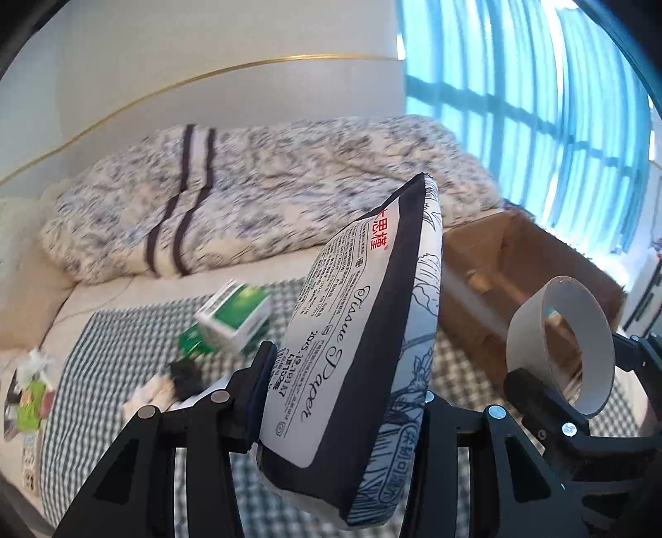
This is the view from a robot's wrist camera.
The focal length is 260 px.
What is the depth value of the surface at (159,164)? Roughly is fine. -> about 67 centimetres
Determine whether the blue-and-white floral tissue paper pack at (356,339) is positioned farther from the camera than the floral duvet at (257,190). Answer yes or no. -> no
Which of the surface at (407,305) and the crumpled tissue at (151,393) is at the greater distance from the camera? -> the crumpled tissue at (151,393)
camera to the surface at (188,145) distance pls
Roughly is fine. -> about 72 centimetres
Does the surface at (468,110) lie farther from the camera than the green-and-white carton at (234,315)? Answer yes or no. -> yes
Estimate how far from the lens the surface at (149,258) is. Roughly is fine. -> about 55 centimetres
